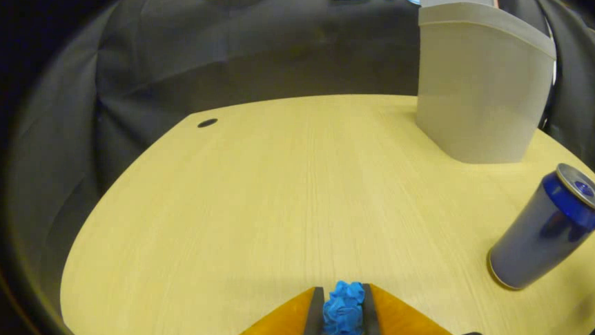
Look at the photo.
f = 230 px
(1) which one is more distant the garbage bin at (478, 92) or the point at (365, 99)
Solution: the point at (365, 99)
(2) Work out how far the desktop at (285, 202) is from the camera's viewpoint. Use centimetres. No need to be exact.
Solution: approx. 26 centimetres
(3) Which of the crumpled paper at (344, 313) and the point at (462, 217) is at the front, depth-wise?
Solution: the crumpled paper at (344, 313)
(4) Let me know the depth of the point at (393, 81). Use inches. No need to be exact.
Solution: approx. 25 inches
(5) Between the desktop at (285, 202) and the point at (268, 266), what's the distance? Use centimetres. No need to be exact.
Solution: approx. 9 centimetres
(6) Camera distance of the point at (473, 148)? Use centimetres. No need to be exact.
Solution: approx. 27 centimetres
